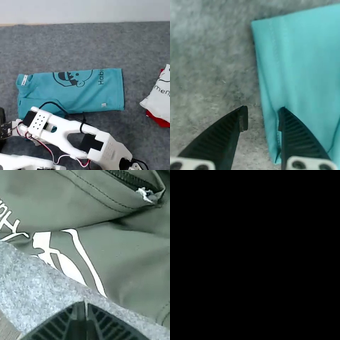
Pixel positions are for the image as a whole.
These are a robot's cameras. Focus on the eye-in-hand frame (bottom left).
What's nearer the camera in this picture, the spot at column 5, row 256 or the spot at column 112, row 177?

spot at column 112, row 177

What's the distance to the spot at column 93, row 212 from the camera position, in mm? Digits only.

197

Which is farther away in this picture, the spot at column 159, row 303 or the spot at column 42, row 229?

spot at column 42, row 229

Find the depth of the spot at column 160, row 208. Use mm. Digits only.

191

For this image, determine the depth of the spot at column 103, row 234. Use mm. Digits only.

195

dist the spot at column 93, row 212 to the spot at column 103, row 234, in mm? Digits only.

17

